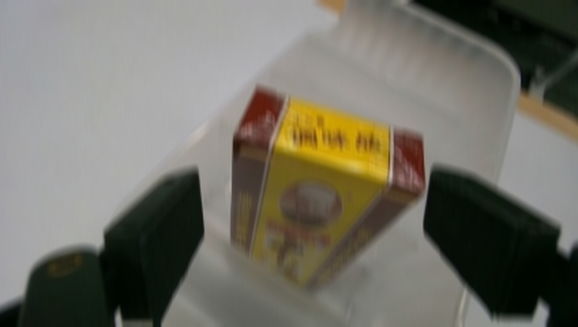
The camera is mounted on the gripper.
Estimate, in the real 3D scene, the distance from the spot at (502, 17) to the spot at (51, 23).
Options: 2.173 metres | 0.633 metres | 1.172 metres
2.173 metres

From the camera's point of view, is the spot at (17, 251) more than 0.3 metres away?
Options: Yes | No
No

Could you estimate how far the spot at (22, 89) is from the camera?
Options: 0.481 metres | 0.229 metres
0.229 metres

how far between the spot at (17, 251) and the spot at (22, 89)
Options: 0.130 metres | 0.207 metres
0.130 metres

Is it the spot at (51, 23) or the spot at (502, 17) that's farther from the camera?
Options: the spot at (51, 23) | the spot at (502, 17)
the spot at (502, 17)

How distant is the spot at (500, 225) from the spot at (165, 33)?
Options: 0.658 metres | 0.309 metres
0.309 metres

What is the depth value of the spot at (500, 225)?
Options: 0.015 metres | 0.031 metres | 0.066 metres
0.066 metres

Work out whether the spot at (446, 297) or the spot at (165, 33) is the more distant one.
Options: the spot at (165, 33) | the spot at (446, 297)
the spot at (165, 33)

